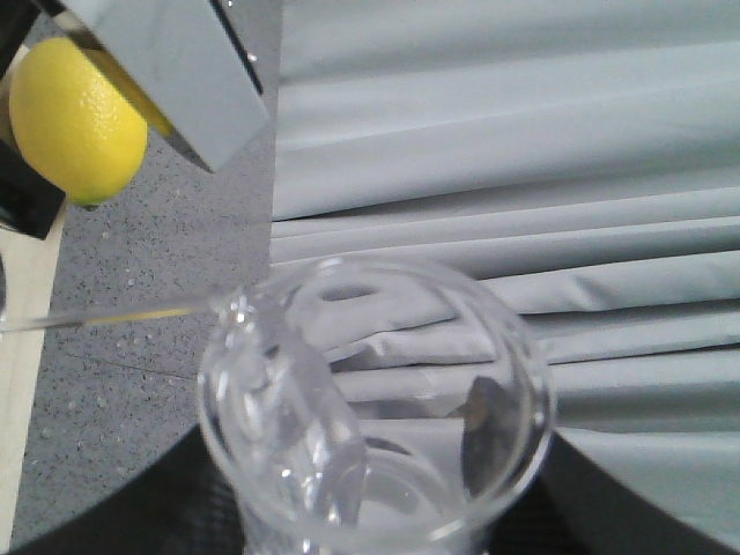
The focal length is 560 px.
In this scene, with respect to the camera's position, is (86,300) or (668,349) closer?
(86,300)

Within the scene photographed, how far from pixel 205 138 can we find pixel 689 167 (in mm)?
617

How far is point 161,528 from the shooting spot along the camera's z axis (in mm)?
66

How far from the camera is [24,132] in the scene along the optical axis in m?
0.28

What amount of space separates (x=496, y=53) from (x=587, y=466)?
698mm

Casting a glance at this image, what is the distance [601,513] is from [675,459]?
52.0cm

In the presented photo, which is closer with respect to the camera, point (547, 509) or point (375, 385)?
point (547, 509)

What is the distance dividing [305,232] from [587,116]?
13.37 inches

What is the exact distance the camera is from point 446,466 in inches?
3.53

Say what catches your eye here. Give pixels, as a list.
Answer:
- beaker [376, 405]

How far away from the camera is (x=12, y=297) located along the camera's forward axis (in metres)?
0.29

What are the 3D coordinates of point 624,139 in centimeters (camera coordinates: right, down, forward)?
(26.6, -13.3, 60.5)

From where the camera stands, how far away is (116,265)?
39.7 centimetres

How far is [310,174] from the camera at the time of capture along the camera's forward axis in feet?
2.25

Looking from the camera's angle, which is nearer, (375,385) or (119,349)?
(375,385)

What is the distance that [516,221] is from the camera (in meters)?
0.60

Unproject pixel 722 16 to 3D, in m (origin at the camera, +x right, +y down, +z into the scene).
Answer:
(0.396, -0.283, 0.649)

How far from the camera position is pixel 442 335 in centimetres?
11.4
